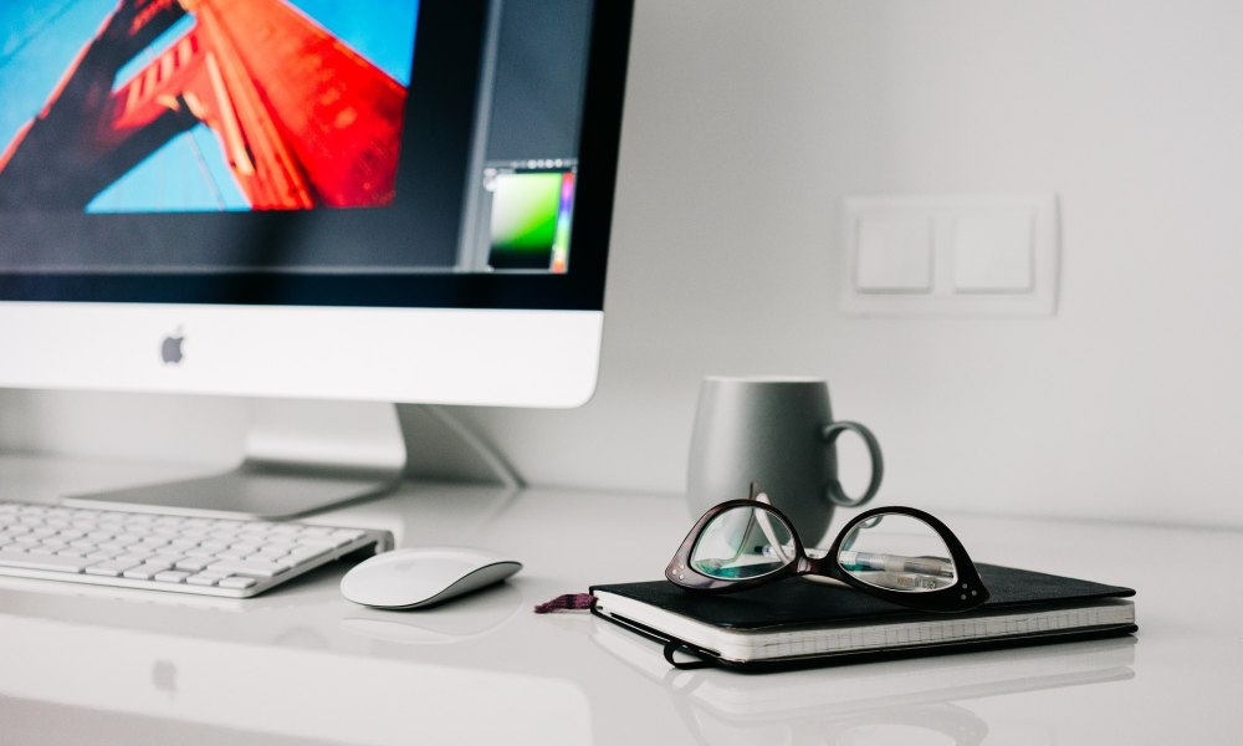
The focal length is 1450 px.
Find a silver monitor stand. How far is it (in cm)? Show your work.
Pixel: (286, 464)
Endpoints: (67, 504), (400, 434)
Span in the image = √((400 − 67)² + (504 − 434)²) = 340 px
Real span ≈ 23.4 cm
Depth = focal length × real span / span in the image = 1450 × 23.4 / 340 = 99.8 cm
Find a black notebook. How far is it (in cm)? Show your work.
Pixel: (860, 621)
Endpoints: (596, 613), (1132, 613)
Span in the image = 1132 − 596 = 536 px
Real span ≈ 21.8 cm
Depth = focal length × real span / span in the image = 1450 × 21.8 / 536 = 59.0 cm
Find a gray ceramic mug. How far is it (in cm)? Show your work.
Pixel: (773, 448)
Endpoints: (696, 420), (878, 488)
Span in the image = √((878 − 696)² + (488 − 420)²) = 194 px
Real span ≈ 10.8 cm
Depth = focal length × real span / span in the image = 1450 × 10.8 / 194 = 80.7 cm
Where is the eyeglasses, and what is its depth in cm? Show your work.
Pixel: (852, 557)
Endpoints: (683, 542), (973, 567)
Span in the image = √((973 − 683)² + (567 − 542)²) = 291 px
Real span ≈ 12.3 cm
Depth = focal length × real span / span in the image = 1450 × 12.3 / 291 = 61.3 cm
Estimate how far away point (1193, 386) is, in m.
0.927
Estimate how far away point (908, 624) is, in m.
0.582
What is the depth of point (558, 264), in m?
0.846
